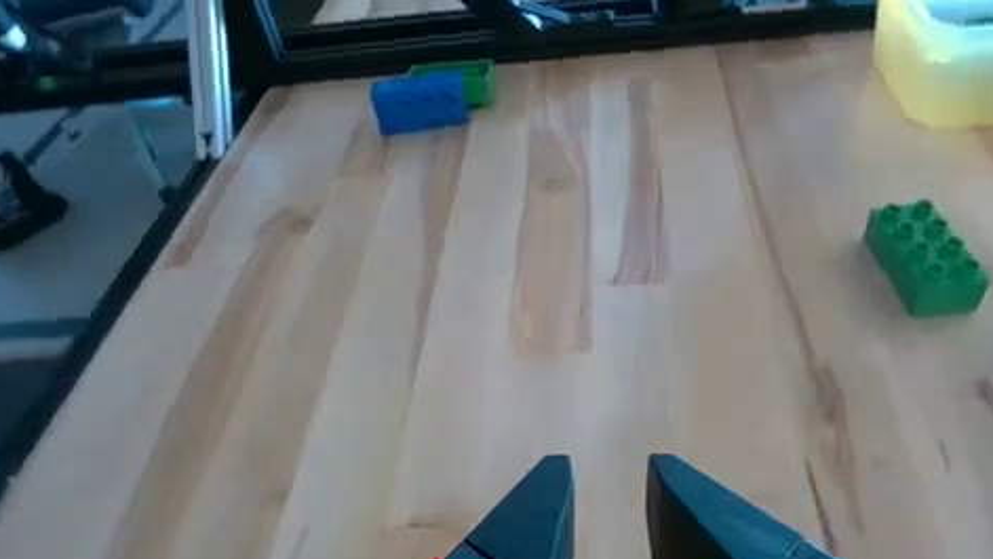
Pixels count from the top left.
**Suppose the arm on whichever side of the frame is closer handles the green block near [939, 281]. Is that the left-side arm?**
no

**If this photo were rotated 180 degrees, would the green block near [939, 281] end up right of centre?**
no

